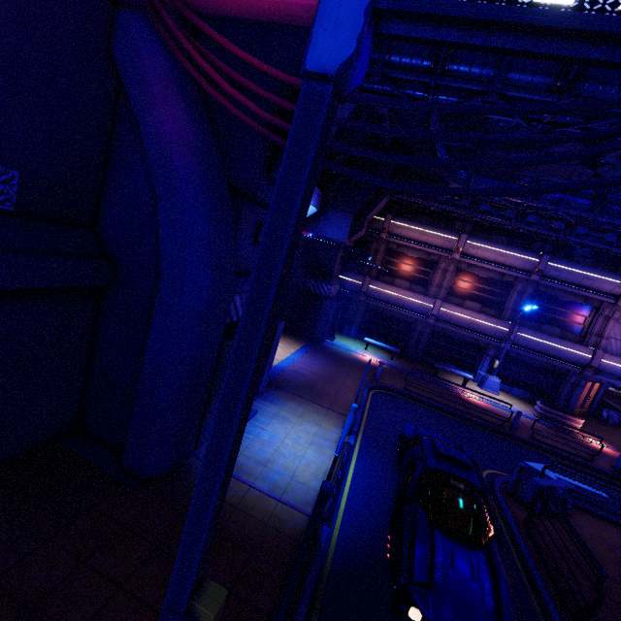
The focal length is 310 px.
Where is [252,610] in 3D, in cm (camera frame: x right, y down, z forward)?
(-87, 450, 466)

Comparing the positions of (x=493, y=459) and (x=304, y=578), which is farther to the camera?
(x=493, y=459)

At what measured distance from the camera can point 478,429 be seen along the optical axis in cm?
1444

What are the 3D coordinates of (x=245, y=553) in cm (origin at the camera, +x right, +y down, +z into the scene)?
(-113, 427, 545)

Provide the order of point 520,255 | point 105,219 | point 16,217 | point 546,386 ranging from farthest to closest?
1. point 546,386
2. point 520,255
3. point 105,219
4. point 16,217

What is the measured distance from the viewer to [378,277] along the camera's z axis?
23266mm

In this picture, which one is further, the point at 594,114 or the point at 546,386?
the point at 546,386

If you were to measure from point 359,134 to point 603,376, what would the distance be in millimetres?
20962

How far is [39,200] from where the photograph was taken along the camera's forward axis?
5.25m

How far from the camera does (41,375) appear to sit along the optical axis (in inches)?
229

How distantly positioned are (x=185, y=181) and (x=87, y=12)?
9.75 feet

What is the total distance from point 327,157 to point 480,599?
57.0 ft

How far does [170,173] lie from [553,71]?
772 cm

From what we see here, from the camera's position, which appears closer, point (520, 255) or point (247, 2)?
point (247, 2)

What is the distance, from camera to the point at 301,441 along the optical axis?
9133 millimetres

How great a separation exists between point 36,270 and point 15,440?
3.37 meters

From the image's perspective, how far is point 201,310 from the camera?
19.0ft

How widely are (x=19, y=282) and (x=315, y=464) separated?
7.37 metres

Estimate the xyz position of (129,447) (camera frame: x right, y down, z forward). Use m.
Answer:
(-3.64, 2.76, 6.24)

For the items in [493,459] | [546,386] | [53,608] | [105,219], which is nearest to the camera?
[53,608]

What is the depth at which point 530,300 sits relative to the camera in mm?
20812

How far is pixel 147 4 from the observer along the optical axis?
4.90m

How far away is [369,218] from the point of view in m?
20.2
